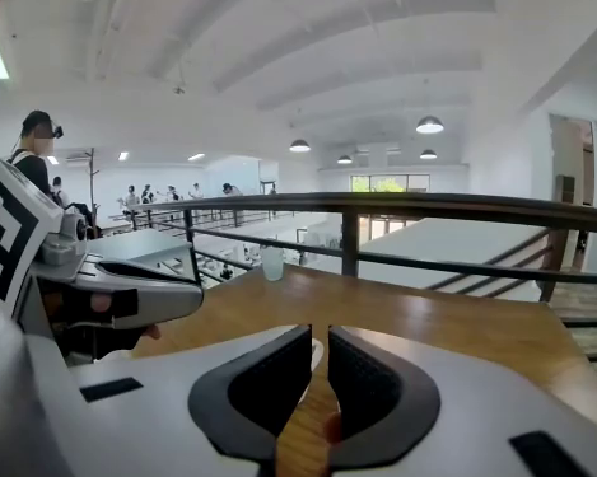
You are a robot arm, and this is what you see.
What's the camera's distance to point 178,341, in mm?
381 mm.
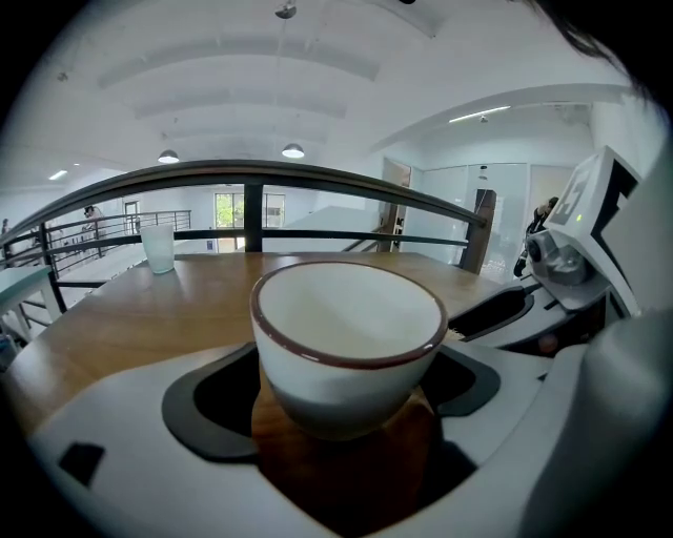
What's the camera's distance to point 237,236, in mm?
472 mm.
